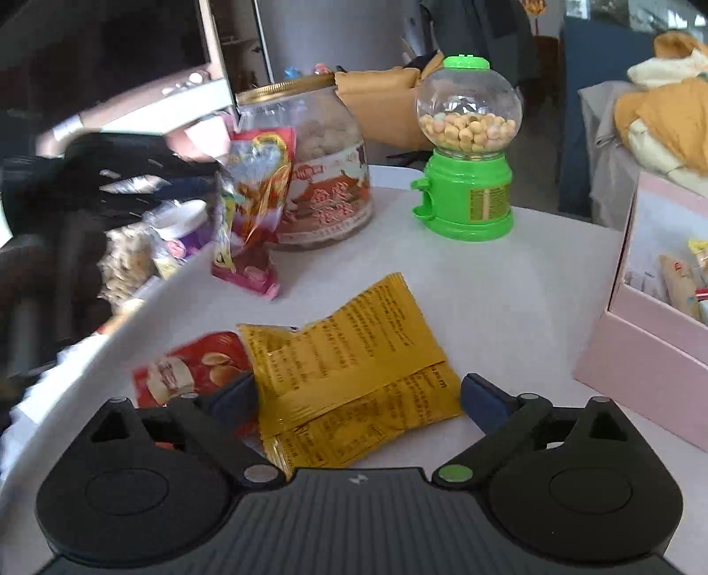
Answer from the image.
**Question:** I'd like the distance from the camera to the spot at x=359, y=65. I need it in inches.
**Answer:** 121.8 inches

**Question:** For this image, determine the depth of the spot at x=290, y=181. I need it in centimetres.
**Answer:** 22.5 centimetres

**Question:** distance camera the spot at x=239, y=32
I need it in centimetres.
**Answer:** 165.4 centimetres

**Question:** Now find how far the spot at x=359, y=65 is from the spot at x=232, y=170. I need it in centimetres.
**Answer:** 385.9 centimetres

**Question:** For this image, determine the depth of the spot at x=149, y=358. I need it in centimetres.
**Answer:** 20.5 centimetres

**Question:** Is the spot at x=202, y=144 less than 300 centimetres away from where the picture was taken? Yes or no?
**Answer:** Yes

